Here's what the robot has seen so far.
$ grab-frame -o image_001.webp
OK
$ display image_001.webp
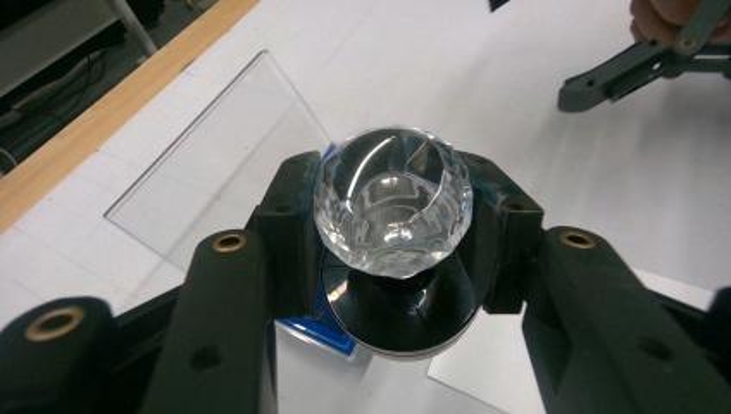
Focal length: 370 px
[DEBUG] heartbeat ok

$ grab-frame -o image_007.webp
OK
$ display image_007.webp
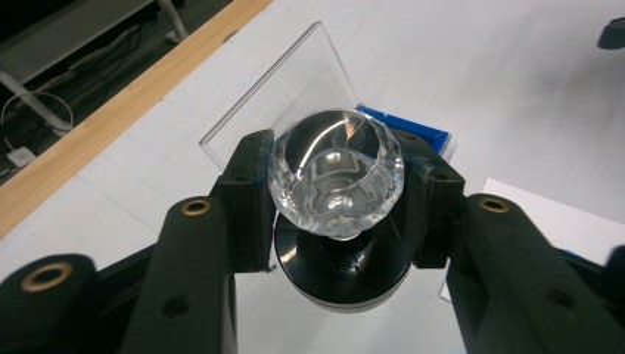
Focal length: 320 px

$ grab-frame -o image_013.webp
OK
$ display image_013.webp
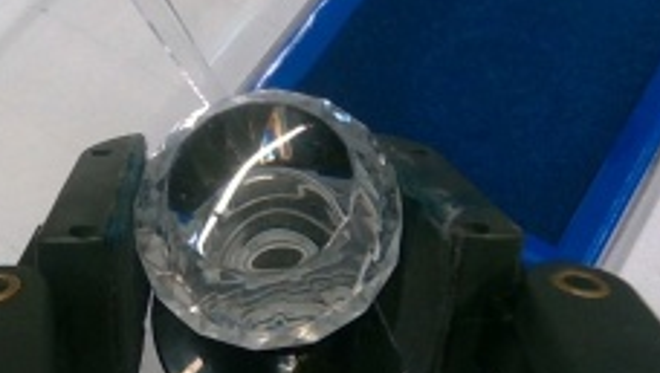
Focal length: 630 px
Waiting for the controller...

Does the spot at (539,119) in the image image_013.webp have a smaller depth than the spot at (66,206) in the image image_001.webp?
yes
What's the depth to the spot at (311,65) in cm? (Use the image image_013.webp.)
15 centimeters
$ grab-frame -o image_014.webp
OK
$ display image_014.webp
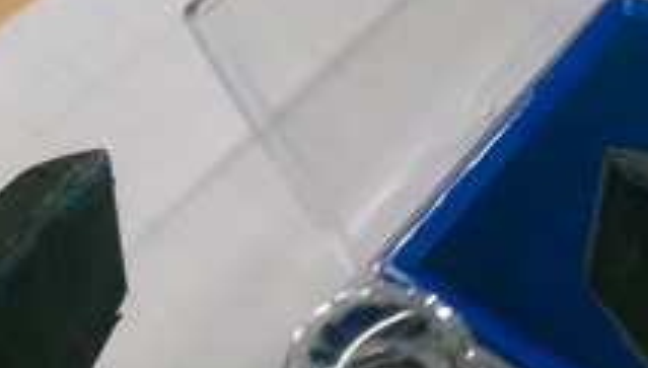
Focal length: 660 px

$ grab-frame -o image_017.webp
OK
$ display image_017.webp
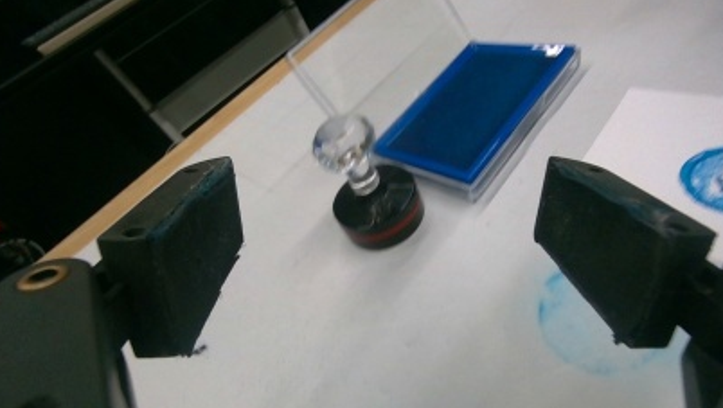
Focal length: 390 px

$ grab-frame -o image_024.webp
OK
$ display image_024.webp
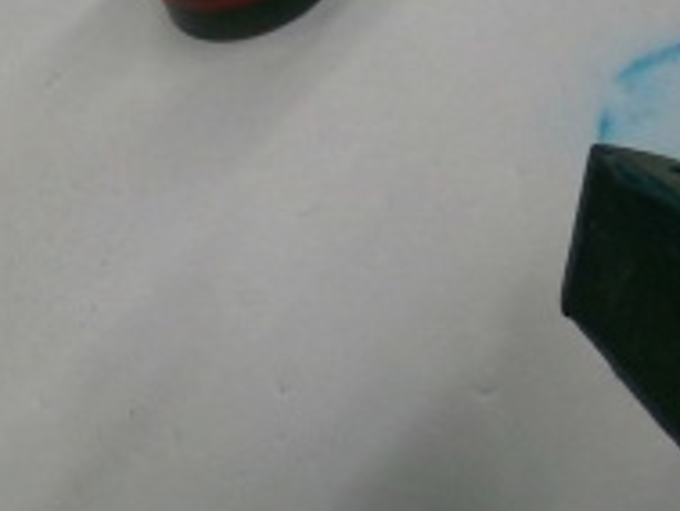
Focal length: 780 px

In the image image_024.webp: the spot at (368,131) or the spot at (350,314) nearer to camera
the spot at (350,314)
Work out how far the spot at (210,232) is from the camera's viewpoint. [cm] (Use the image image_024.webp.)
17 centimeters
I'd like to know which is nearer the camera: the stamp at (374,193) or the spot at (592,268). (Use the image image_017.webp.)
the spot at (592,268)
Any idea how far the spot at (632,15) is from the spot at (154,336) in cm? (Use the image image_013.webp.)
13 centimeters
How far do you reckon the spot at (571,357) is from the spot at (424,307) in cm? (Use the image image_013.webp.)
3 centimeters
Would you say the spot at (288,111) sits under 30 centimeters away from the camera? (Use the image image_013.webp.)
yes
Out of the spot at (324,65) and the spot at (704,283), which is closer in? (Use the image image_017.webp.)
the spot at (704,283)
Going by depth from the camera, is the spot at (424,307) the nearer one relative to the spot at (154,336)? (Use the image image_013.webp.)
yes
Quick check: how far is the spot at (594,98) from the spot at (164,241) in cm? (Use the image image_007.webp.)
36 centimeters
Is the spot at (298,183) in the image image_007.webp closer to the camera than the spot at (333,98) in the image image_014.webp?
yes
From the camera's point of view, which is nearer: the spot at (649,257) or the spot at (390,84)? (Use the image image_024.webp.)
the spot at (649,257)
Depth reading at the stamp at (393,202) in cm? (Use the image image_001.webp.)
10 centimeters
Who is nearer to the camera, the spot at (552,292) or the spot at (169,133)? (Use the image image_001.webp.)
the spot at (552,292)
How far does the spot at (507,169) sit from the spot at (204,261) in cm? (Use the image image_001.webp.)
24 centimeters
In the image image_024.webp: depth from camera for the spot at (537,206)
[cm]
16 centimeters
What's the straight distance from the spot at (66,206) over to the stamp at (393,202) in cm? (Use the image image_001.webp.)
33 centimeters
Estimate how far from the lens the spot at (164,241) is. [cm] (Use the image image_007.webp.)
7 centimeters
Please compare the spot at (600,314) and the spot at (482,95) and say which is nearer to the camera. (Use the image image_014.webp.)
the spot at (600,314)
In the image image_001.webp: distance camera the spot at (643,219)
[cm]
24 centimeters
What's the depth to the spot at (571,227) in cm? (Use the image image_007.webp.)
22 centimeters
